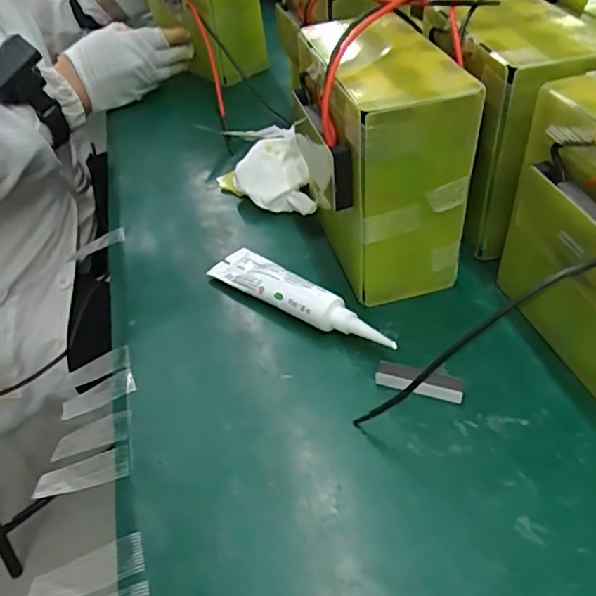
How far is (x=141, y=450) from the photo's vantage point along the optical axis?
0.322 metres

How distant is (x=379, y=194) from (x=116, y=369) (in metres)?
0.202

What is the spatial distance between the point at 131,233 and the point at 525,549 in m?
0.361

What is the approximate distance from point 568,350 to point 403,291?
112 mm

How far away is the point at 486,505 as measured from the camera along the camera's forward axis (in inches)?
11.30

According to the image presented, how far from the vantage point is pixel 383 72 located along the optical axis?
36.2 cm

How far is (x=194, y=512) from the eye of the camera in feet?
0.966

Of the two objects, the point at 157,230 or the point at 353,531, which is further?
the point at 157,230

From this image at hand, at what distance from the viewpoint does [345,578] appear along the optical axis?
265 millimetres

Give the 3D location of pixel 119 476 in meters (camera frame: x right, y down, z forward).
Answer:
(-0.099, 0.099, 0.311)

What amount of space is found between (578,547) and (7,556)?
1020 millimetres

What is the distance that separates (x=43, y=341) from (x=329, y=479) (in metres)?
0.461

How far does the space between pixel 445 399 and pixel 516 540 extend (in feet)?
0.278

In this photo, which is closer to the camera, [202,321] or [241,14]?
[202,321]

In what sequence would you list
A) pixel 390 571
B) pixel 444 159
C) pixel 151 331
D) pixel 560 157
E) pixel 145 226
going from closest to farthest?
pixel 390 571, pixel 560 157, pixel 444 159, pixel 151 331, pixel 145 226

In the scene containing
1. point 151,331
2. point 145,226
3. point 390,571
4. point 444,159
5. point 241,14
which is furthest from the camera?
point 241,14

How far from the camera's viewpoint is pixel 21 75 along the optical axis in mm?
511

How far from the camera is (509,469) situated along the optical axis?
0.984 ft

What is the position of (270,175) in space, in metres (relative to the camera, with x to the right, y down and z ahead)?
(-0.024, -0.107, 0.488)

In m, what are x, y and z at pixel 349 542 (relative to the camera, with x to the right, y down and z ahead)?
(0.026, 0.121, 0.278)

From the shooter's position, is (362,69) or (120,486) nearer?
(120,486)

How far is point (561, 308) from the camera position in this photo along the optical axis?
1.101 feet

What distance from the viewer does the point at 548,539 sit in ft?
0.899
